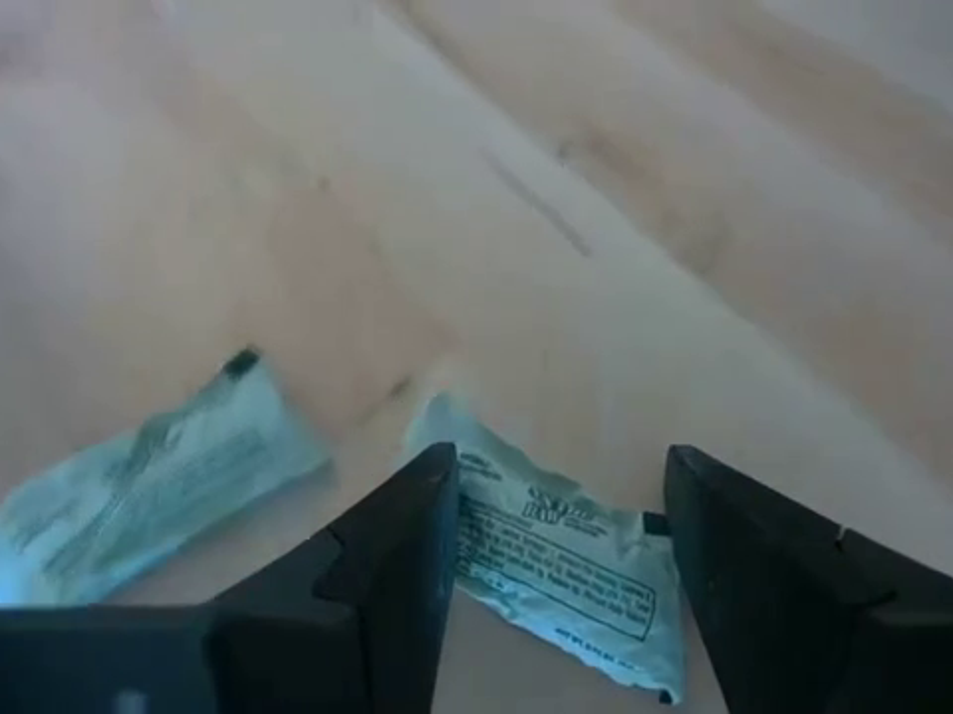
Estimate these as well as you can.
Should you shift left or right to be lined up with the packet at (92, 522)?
Left
